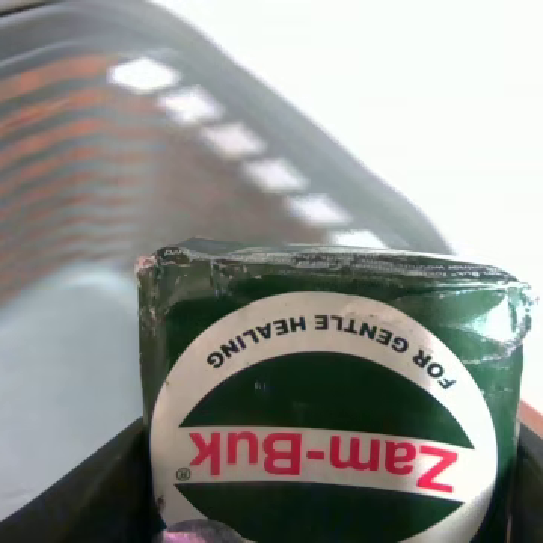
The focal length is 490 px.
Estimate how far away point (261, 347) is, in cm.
7.6
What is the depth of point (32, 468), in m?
0.354
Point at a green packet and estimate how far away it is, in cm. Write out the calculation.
Location: (332, 353)
Edge pixels: (143, 386), (517, 405)
Size in pixels = √((517 − 143)² + (405 − 386)²) = 374 px
Real size ≈ 6.0 cm
Distance from the camera = focal length × real size ÷ size in pixels = 490 × 6.0 ÷ 374 = 7.9 cm
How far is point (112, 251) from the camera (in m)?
0.437
